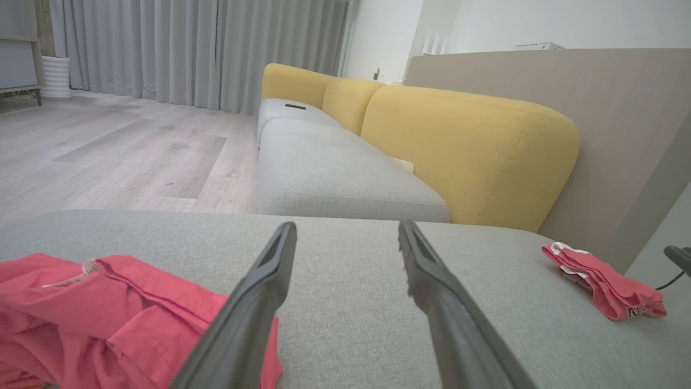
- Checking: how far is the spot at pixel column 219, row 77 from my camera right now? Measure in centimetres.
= 320.8
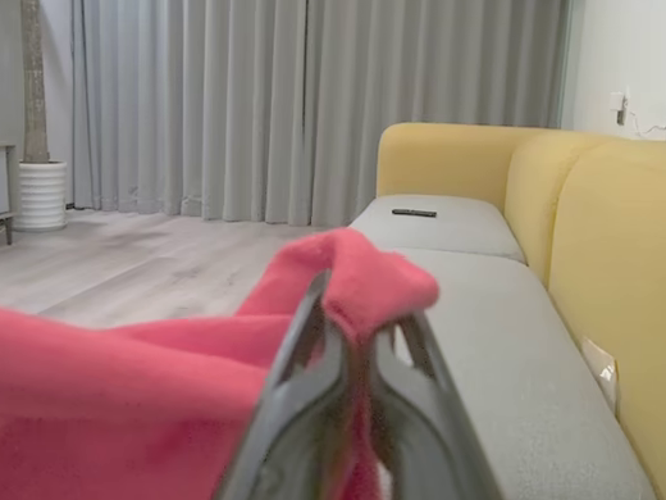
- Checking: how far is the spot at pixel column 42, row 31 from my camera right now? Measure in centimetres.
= 359.1
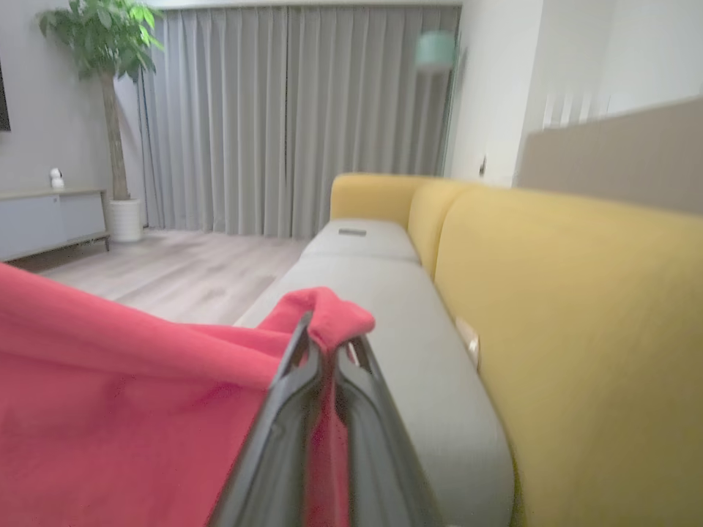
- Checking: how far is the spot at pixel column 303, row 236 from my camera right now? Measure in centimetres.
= 376.8
